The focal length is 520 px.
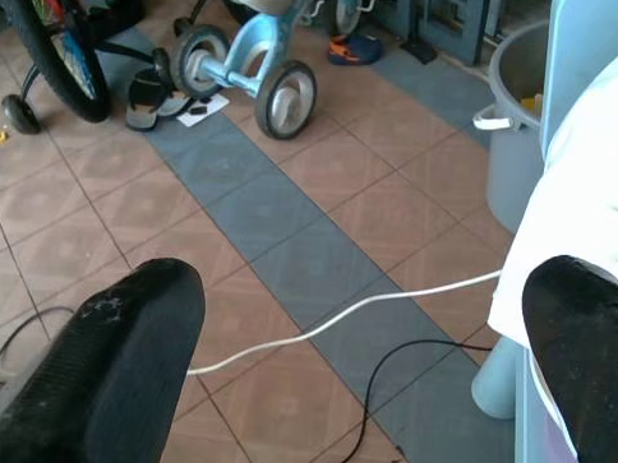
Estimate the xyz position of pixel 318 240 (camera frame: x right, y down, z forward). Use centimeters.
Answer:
(2.0, 1.8, 101.5)

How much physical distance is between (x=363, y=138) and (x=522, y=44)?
39.1 cm

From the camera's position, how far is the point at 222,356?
35.31 inches

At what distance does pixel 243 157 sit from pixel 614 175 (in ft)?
3.26

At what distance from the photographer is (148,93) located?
1.30 m

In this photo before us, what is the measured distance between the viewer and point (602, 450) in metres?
0.07

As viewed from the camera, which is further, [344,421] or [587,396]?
[344,421]

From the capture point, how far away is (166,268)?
3.47 inches

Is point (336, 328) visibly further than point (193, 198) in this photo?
No

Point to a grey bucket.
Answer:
(515, 95)

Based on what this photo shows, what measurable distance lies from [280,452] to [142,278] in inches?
30.75

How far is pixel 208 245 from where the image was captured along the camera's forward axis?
1.04 metres

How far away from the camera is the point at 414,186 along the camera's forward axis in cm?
105.9

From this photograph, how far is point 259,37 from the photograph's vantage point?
1187mm

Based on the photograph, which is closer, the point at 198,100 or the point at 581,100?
the point at 581,100

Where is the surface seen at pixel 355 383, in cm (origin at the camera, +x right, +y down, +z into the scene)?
(7.7, 25.2, 83.7)

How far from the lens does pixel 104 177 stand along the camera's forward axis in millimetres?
1198

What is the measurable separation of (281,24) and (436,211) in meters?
0.54
